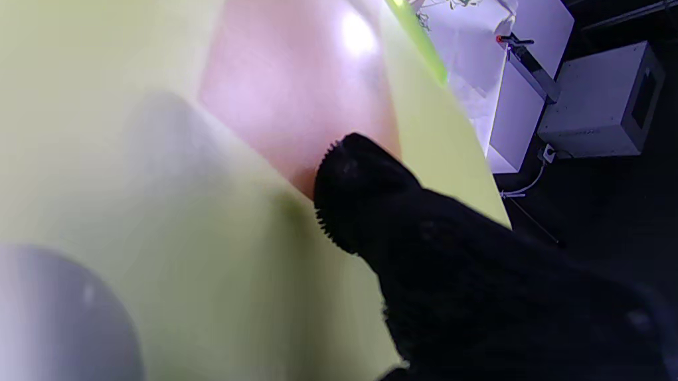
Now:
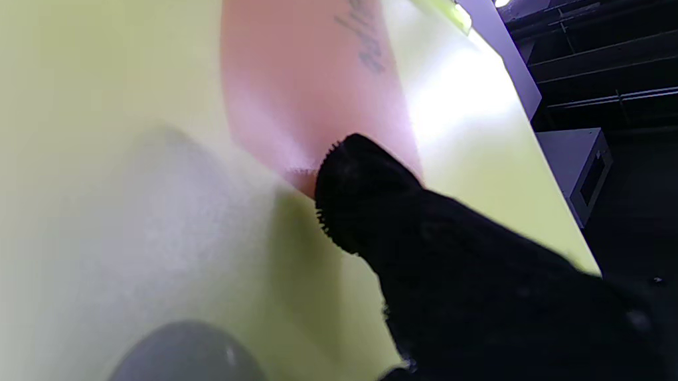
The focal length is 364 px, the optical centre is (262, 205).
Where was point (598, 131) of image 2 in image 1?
[644, 45]
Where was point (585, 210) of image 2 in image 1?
[639, 133]
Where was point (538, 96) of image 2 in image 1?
[571, 20]
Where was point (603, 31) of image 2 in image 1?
out of view
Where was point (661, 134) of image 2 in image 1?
out of view
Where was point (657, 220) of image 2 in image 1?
out of view
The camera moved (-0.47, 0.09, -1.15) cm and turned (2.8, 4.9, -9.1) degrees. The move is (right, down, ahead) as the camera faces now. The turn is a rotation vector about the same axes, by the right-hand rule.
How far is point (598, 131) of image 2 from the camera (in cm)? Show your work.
In image 1: (644, 45)
Lens distortion: too large to triangulate
Depth ~ 221.0 cm
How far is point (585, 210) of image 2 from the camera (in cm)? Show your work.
In image 1: (639, 133)
Lens distortion: too large to triangulate
Depth ~ 224.5 cm
